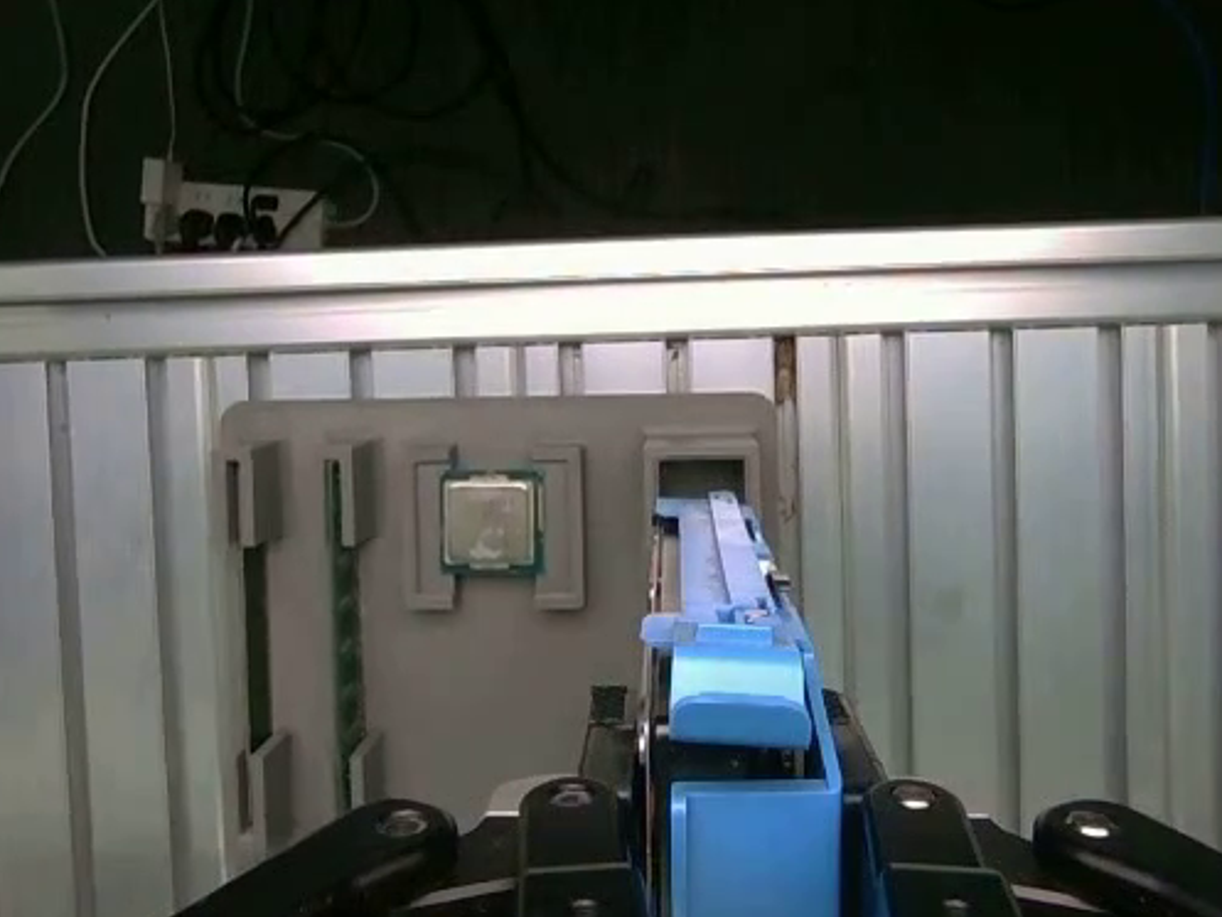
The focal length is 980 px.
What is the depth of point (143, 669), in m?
0.372
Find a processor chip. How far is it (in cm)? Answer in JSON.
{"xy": [488, 507], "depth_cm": 34.5}
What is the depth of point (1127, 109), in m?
1.168
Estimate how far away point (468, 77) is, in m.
1.193
